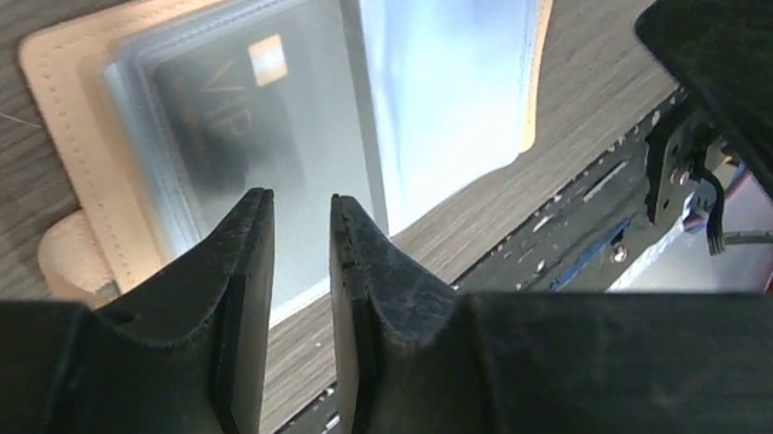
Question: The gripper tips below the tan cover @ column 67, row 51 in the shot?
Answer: Yes.

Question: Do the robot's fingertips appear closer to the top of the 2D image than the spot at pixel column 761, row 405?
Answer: Yes.

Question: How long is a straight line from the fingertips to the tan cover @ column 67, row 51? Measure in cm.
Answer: My estimate: 6.3 cm.

